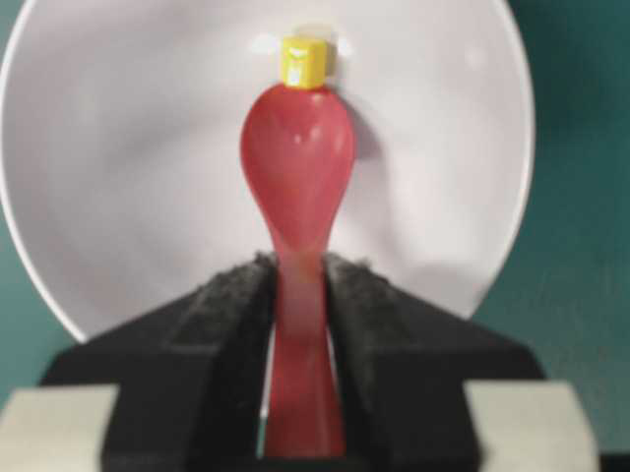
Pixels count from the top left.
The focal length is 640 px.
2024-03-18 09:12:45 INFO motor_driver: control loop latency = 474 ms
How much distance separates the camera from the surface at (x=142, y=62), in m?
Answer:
The scene depth at the surface at (x=142, y=62) is 0.216 meters.
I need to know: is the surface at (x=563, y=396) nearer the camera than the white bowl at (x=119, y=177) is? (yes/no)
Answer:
yes
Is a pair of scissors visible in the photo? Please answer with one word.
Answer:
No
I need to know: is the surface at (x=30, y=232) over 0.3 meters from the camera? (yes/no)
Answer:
no
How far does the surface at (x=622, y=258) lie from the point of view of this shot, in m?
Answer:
The z-distance from the camera to the surface at (x=622, y=258) is 0.231 meters.
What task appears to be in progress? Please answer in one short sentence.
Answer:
A gripper appears to be using a utensil to scoop or move a small item in a dish.
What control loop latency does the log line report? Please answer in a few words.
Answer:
474 ms
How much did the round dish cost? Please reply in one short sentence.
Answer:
The price of the dish cannot be determined from the photo.
